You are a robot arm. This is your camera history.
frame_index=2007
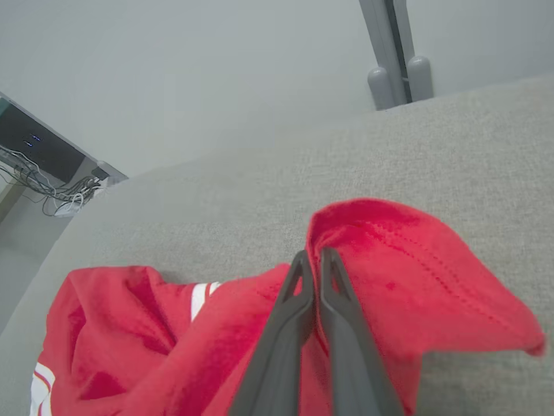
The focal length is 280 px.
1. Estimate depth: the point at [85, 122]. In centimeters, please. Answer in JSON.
{"value_cm": 90.3}
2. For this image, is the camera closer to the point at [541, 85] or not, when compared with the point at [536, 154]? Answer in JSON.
{"value": false}
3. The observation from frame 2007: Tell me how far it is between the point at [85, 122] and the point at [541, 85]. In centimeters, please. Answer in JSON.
{"value_cm": 104.5}
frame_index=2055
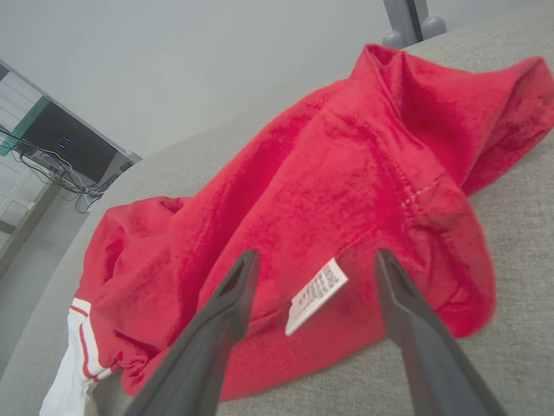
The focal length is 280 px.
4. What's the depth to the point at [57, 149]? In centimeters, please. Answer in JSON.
{"value_cm": 179.0}
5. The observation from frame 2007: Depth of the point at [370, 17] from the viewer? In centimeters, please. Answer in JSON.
{"value_cm": 46.3}
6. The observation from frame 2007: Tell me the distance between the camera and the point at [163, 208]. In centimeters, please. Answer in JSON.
{"value_cm": 36.8}
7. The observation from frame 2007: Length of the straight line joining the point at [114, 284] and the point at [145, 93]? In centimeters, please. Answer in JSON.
{"value_cm": 64.0}
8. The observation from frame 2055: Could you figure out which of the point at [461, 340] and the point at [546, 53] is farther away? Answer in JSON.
{"value": "point at [546, 53]"}
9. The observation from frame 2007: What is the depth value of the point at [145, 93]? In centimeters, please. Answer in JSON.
{"value_cm": 74.3}
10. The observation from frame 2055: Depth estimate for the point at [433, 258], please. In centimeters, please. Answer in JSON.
{"value_cm": 9.3}
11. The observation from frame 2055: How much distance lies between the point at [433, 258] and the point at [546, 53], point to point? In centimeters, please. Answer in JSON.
{"value_cm": 17.8}
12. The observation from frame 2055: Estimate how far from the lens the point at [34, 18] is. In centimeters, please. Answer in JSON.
{"value_cm": 72.3}
